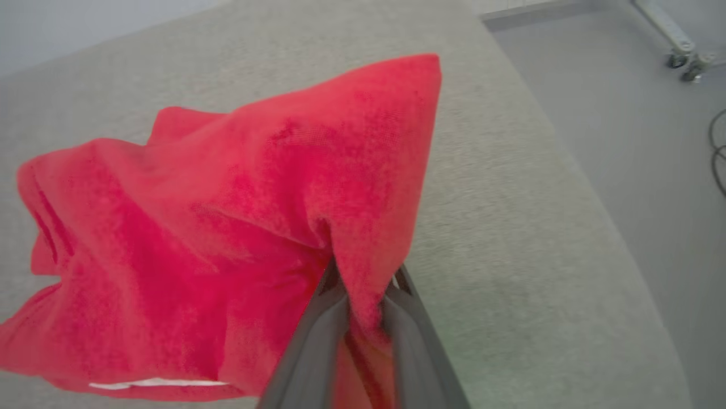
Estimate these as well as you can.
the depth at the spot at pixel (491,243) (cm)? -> I'd estimate 17.5 cm.
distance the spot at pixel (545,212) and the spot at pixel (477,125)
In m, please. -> Around 0.079 m.
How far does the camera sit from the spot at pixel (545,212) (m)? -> That's 0.181 m.
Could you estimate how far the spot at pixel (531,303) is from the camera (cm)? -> Somewhere near 16.0 cm.
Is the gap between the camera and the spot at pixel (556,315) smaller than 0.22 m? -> yes
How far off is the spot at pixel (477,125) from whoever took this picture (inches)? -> About 8.4 in.
